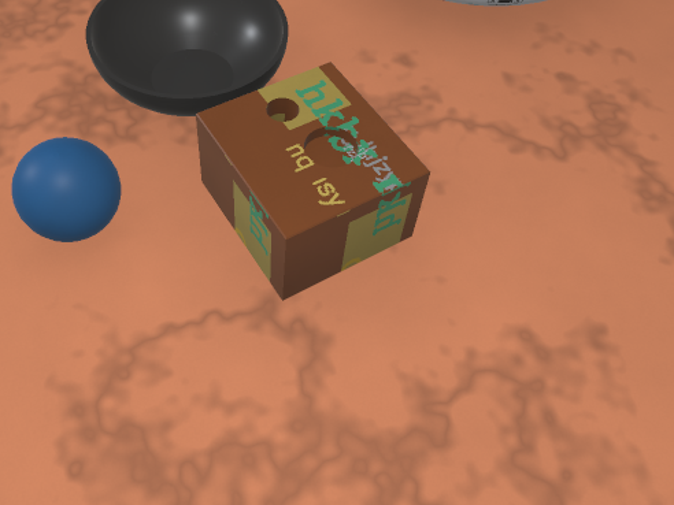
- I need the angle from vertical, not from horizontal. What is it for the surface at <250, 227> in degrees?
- 0 degrees.
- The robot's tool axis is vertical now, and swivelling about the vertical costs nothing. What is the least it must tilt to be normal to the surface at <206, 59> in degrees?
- 0 degrees.
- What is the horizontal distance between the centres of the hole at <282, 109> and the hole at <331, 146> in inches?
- 1 inch.
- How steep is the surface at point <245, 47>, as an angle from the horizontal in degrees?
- 37 degrees.
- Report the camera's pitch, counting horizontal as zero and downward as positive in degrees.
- 55 degrees.
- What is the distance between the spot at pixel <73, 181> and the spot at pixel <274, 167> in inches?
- 3 inches.
